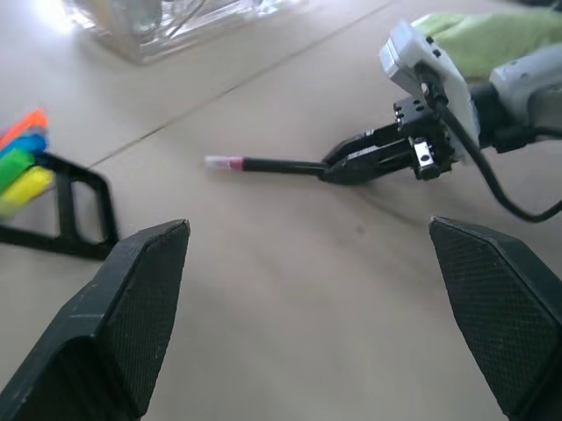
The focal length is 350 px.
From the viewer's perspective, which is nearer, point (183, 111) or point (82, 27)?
point (183, 111)

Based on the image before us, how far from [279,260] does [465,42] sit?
1.174 ft

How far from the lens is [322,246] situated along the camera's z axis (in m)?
0.24

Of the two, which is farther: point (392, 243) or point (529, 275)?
point (392, 243)

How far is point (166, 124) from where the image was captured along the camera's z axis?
32.0 centimetres

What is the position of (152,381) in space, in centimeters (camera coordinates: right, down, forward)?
(-2.7, 3.6, 7.3)

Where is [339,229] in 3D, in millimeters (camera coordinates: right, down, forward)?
(42, 13, 255)

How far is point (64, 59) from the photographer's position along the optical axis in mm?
376

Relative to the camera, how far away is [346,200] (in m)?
0.27

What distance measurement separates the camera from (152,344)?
0.07 metres

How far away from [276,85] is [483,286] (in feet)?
1.10

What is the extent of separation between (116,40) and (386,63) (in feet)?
1.08

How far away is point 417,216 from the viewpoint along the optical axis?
0.27 m

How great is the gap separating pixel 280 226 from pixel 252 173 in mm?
58

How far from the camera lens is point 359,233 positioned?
0.25 meters

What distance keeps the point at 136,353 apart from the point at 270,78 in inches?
14.12

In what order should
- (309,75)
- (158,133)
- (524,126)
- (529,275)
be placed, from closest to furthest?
(529,275) → (524,126) → (158,133) → (309,75)

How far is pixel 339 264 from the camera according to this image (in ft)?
0.78

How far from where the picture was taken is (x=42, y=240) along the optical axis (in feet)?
0.64

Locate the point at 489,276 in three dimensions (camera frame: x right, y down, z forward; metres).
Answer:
(0.044, 0.014, 0.073)

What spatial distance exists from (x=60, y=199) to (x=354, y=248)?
0.627 feet

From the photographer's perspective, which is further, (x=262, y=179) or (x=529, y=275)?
(x=262, y=179)

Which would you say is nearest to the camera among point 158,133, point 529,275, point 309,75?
point 529,275
